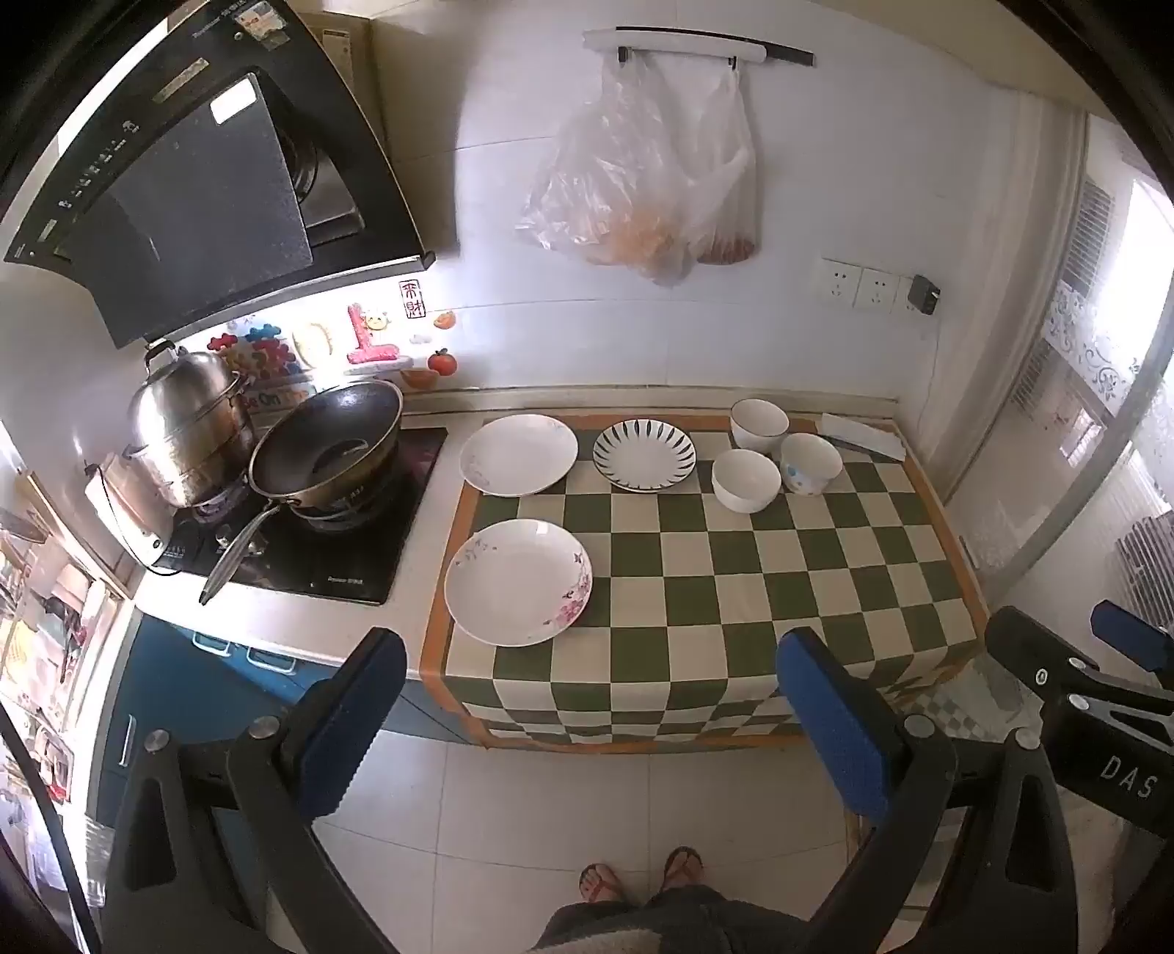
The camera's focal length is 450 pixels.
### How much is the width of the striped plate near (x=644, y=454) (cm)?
17.9 cm

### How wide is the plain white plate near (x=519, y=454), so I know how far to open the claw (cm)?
21.0 cm

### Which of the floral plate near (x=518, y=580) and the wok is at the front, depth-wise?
the floral plate

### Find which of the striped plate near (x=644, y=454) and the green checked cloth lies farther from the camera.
the striped plate

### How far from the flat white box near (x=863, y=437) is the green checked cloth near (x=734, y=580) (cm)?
45.4 cm

